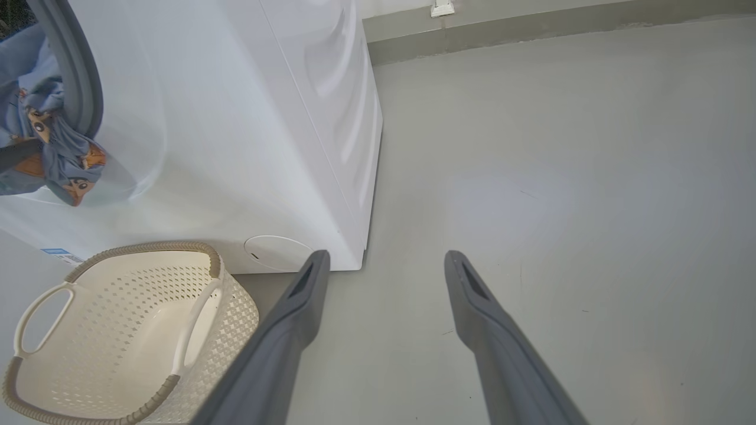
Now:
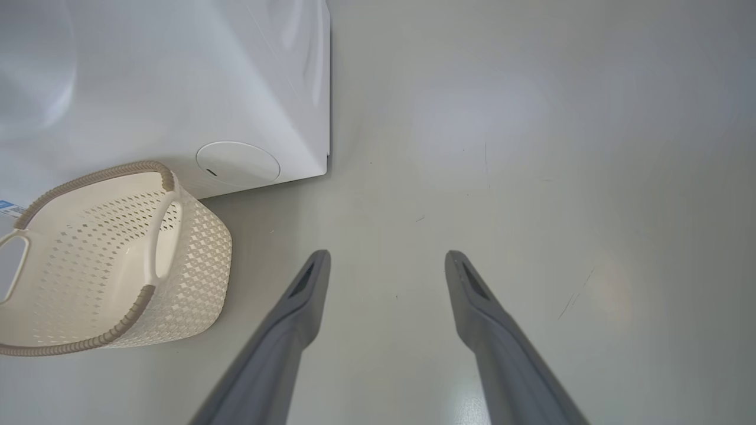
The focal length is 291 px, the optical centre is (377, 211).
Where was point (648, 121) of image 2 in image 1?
[690, 265]
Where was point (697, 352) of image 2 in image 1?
out of view
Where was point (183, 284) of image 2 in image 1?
[205, 371]
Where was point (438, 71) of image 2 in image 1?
[476, 184]
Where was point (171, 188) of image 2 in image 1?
[217, 274]
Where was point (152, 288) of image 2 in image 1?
[177, 378]
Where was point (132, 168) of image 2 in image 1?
[186, 245]
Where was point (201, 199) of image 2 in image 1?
[238, 277]
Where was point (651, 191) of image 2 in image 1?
[694, 344]
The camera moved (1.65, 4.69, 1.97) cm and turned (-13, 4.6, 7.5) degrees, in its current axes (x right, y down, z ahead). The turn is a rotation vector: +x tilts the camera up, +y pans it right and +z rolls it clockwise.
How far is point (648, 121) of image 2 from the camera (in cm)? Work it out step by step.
Match in image 1: (690, 265)
Lens distortion: too large to triangulate
Estimated depth ~ 33.5 cm
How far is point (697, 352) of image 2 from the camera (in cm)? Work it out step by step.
Match in image 1: out of view, so can't triangulate
Estimated depth ~ 23.5 cm
